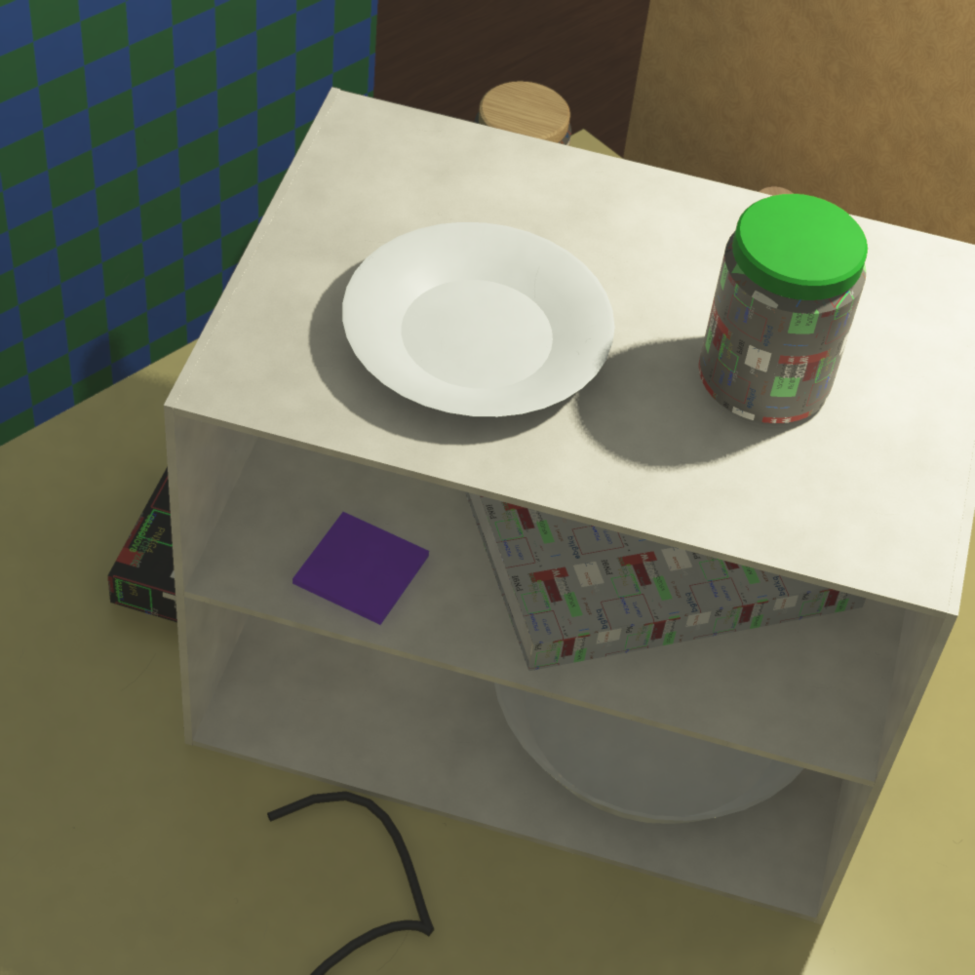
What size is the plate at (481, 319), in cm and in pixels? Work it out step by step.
Real size ≈ 15.9 cm
Edge pixels: (342, 319), (612, 319)
Apparent size = 612 - 342 = 270 px
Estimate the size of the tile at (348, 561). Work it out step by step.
Real size ≈ 6.4 cm
Edge pixels: (317, 546), (405, 588)
Apparent size = sqrt((405 - 317)^2 + (588 - 546)^2) = 98 px
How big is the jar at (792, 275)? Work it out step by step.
Real size ≈ 13.1 cm
Edge pixels: (758, 420), (811, 196)
Apparent size = sqrt((811 - 758)^2 + (420 - 196)^2) = 230 px
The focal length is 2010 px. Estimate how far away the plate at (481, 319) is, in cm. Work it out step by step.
Distance from the camera = focal length * real size / apparent size = 2010 * 15.9 / 270 = 118.4 cm
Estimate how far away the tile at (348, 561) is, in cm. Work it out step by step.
Distance from the camera = focal length * real size / apparent size = 2010 * 6.4 / 98 = 131.3 cm
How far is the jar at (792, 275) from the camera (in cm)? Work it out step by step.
Distance from the camera = focal length * real size / apparent size = 2010 * 13.1 / 230 = 114.5 cm
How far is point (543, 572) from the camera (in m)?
1.264
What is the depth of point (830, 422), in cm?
117.0
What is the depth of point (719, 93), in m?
1.823
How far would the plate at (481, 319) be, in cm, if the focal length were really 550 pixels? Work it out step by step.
Distance from the camera = focal length * real size / apparent size = 550 * 15.9 / 270 = 32.4 cm
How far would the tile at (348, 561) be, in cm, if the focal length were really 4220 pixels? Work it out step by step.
Distance from the camera = focal length * real size / apparent size = 4220 * 6.4 / 98 = 275.6 cm
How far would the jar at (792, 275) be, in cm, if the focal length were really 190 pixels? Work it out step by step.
Distance from the camera = focal length * real size / apparent size = 190 * 13.1 / 230 = 10.8 cm
